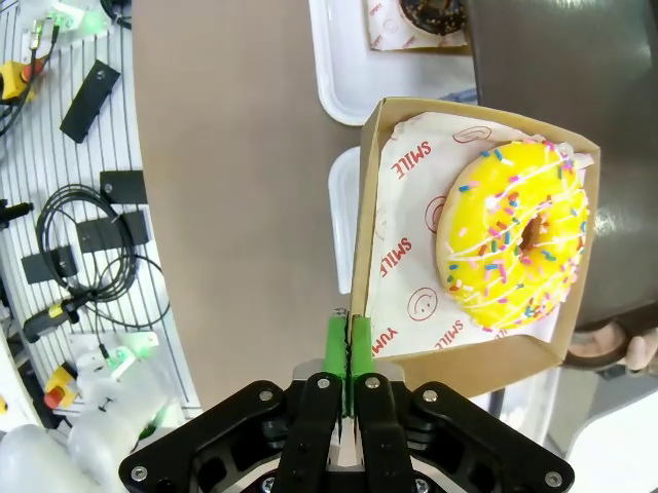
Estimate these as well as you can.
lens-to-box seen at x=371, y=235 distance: 156 millimeters
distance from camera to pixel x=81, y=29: 488 millimeters
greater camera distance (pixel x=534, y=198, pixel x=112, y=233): Pixel x=112, y=233
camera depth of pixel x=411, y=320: 185 millimeters
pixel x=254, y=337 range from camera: 515 millimeters
